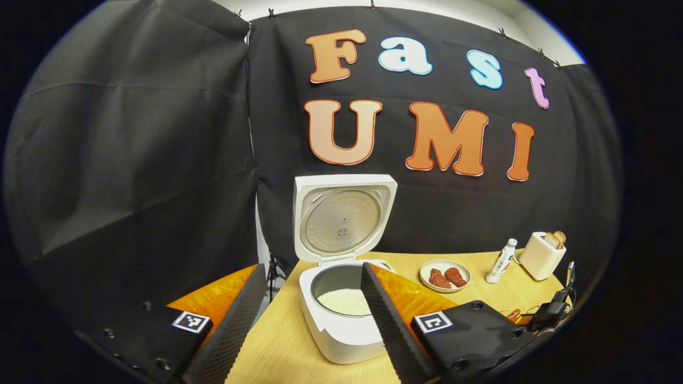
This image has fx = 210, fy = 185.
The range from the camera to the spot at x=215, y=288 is 9.6 centimeters.
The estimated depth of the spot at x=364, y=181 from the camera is 42.9 centimeters.
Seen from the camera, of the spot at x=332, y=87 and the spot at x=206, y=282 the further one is the spot at x=332, y=87.
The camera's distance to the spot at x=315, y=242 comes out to 48.4 centimeters.
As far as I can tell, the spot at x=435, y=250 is 92.6 centimeters from the camera.
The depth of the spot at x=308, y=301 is 39.1 centimeters.
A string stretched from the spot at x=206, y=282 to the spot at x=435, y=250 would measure 104.5 centimeters.
